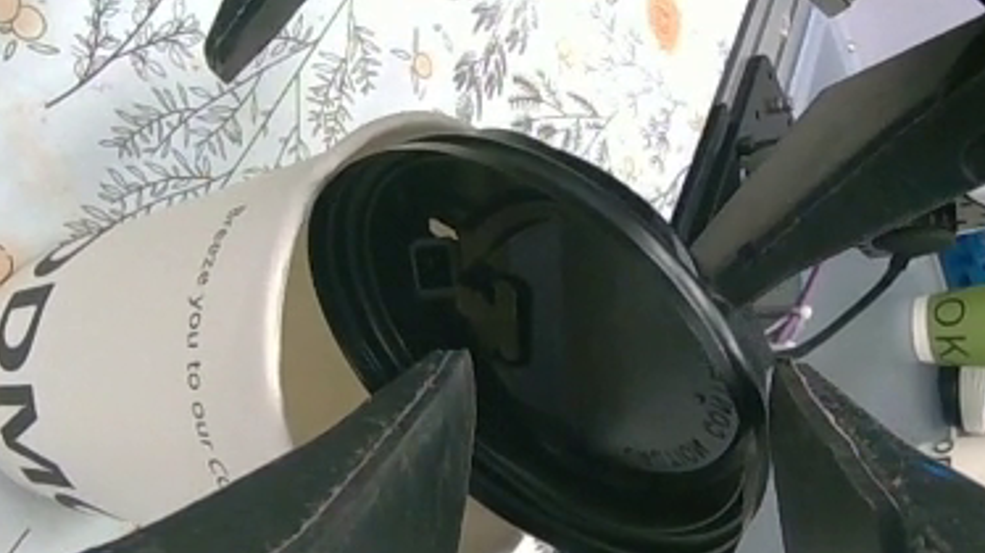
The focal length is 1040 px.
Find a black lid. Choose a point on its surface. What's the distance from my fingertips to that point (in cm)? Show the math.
Where the fingertips would meet: pixel (620, 379), depth ≈ 14.9 cm
Black lid: pixel (478, 243), depth ≈ 16.8 cm
Forward = object depth − fingertip depth = 16.8 − 14.9 = 1.9 cm
Right of the fingertips ≈ -2.3 cm
Down from the fingertips ≈ -2.0 cm
Straight-line distance = √(forward² + right² + down²) = √(1.9² + (-2.3)² + (-2.0)²) = 3.6 cm
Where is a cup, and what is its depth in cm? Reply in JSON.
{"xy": [151, 362], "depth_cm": 17.4}
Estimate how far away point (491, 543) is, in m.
0.19
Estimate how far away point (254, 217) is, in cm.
17.1
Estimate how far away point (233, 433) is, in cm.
16.2
